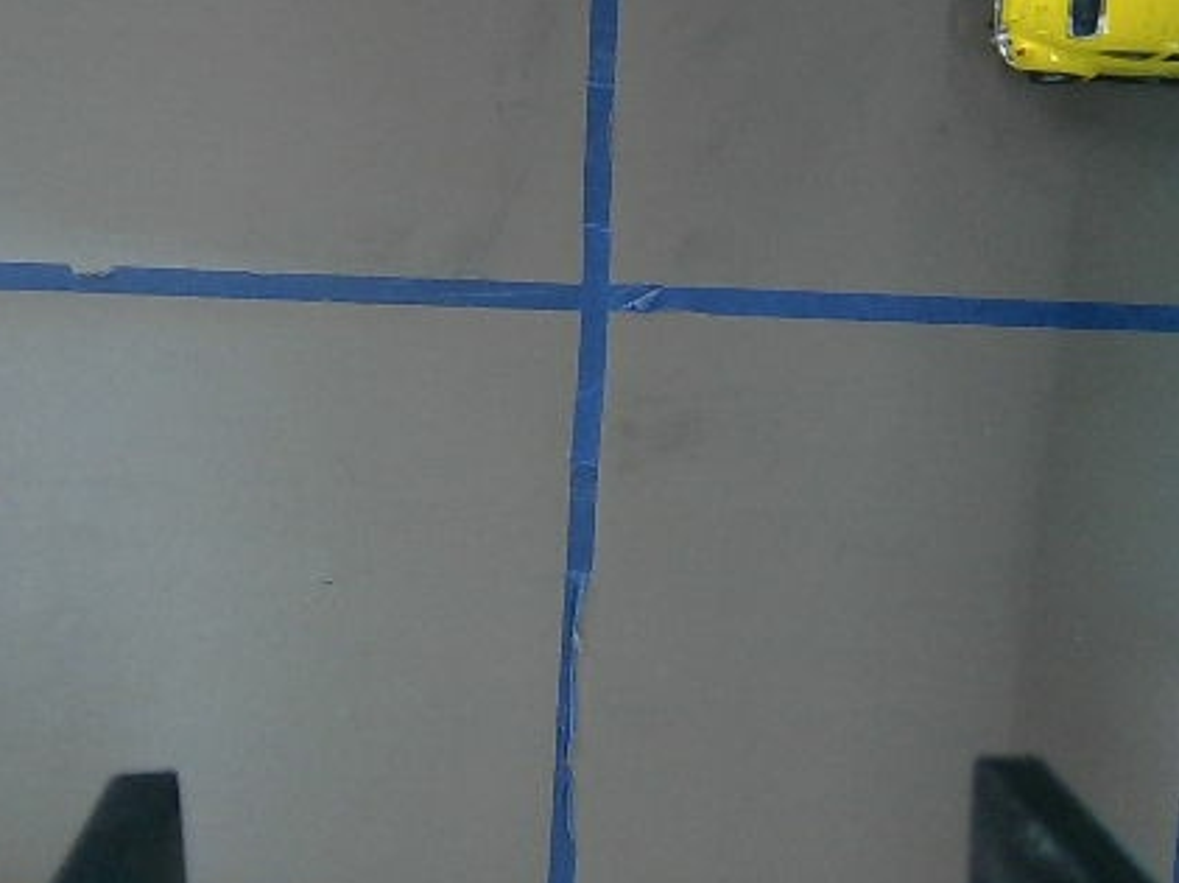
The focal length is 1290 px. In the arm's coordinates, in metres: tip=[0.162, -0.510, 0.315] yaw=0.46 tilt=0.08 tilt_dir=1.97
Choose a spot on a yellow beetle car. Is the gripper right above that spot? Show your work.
Yellow beetle car: pixel (1085, 9)
Where the gripper would land: (505, 472)
Offset right in the picture: about 0.195 m
Offset up in the picture: about 0.159 m
Picture right, in the arm's axes = (cos(yaw), sin(yaw)) = (cos(0.46), sin(0.46)) = (0.896, 0.444)
Picture up, in the arm's axes = (-sin(yaw), cos(yaw)) = (-0.444, 0.896)
Move = offset right * picture right + offset up * picture up = 0.195 * (0.896, 0.444) + 0.159 * (-0.444, 0.896) = (0.104, 0.229) m
New position = tip + move = (0.162, -0.510) + (0.104, 0.229) = (0.266, -0.281) m
Length of the move = sqrt(0.104^2 + 0.229^2) = 0.252 m
Lined up (within 0.02 m)? 0.252 >= 0.02, so no
